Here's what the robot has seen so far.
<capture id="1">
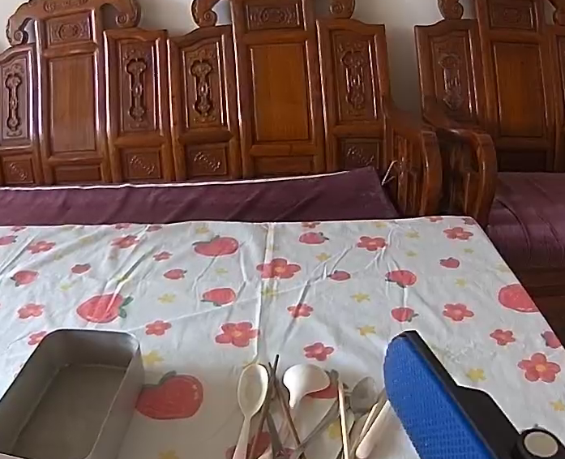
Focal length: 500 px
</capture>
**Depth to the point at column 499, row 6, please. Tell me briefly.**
Close to 142 cm.

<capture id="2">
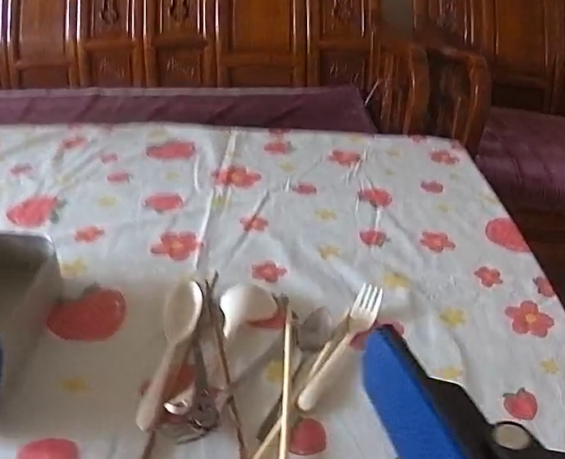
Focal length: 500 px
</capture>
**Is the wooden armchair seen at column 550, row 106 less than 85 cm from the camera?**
No

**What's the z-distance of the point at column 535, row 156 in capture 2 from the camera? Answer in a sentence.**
I'd say 102 cm.

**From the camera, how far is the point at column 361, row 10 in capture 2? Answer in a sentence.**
That's 134 cm.

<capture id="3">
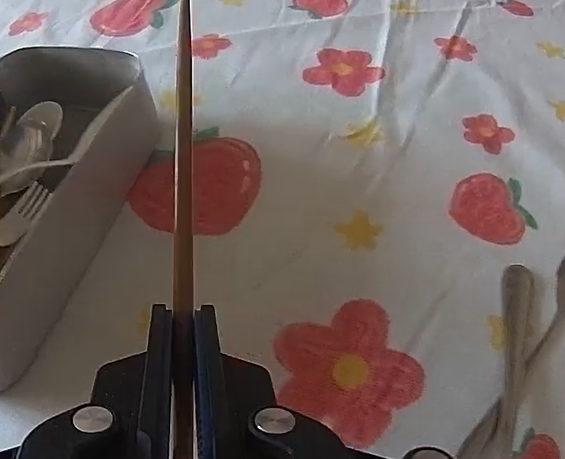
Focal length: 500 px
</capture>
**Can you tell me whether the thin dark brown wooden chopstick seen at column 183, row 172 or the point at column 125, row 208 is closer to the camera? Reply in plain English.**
Should be the thin dark brown wooden chopstick seen at column 183, row 172.

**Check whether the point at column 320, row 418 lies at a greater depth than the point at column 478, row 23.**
No

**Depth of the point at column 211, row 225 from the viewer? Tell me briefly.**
Roughly 26 cm.

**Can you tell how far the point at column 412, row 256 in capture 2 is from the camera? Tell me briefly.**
55 cm or so.

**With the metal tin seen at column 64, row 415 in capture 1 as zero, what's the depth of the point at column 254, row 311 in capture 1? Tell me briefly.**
20 cm, approximately.

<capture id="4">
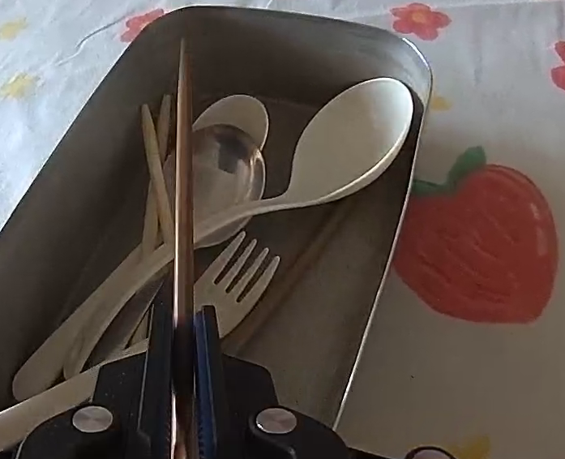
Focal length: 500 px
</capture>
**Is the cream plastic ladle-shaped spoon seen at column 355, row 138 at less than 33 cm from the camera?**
Yes

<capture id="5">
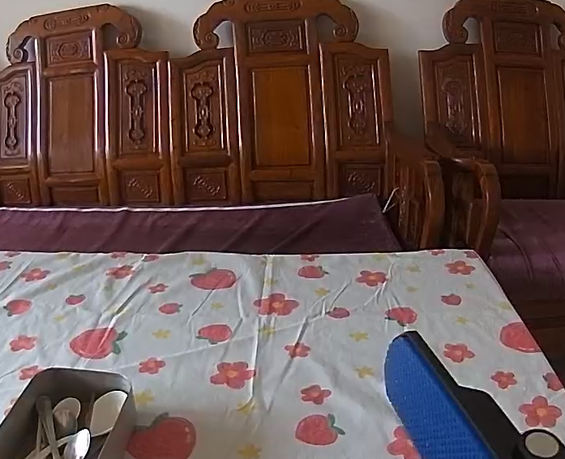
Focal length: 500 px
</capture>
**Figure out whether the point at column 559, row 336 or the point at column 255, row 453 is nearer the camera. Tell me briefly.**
The point at column 255, row 453, I think.

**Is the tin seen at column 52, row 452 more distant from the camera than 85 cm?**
No

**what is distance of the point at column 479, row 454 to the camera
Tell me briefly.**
8 cm from the camera.

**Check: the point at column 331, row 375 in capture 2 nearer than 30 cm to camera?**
No

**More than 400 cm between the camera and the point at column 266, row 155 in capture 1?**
No

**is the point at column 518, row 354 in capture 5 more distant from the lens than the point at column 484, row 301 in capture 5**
No

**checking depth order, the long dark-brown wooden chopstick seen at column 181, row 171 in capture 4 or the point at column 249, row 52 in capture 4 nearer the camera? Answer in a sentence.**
The closer one is the long dark-brown wooden chopstick seen at column 181, row 171 in capture 4.

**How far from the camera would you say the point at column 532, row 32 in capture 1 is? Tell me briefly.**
About 143 cm.

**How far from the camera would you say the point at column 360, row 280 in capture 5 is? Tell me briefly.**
About 85 cm.

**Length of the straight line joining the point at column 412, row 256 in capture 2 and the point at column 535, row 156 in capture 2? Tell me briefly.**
Close to 66 cm.

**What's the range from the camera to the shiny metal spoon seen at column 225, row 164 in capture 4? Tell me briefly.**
19 cm or so.

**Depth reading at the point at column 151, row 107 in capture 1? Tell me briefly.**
Roughly 154 cm from the viewpoint.

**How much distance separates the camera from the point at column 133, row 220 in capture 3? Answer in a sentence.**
The camera is 27 cm from the point at column 133, row 220 in capture 3.

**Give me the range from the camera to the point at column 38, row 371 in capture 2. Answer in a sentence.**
It's 37 cm away.

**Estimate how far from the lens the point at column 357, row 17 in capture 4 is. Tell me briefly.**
Close to 27 cm.

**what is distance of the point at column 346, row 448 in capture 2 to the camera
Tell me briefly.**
34 cm.

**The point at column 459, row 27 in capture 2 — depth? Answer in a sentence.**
Its depth is about 135 cm.

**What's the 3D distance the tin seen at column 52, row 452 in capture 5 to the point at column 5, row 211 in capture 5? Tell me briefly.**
134 cm or so.

